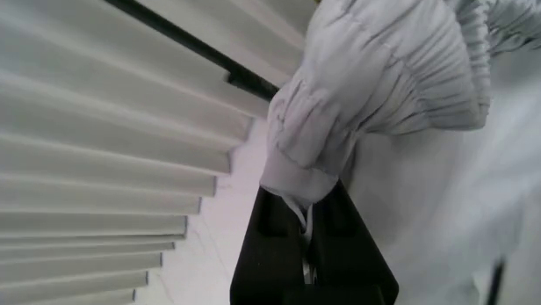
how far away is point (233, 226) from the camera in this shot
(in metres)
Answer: Close to 1.495 metres.
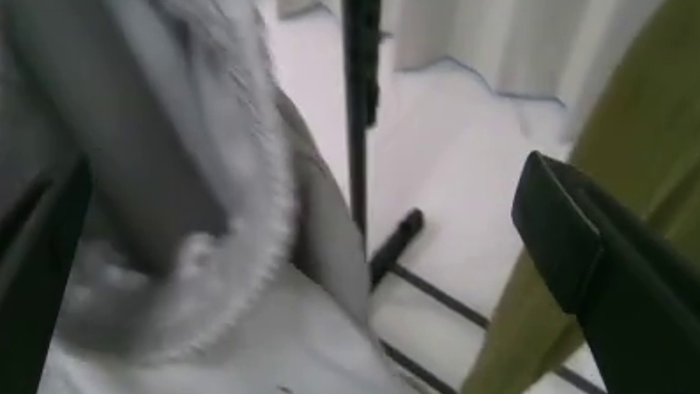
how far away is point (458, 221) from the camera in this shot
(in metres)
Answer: Close to 1.208 metres.
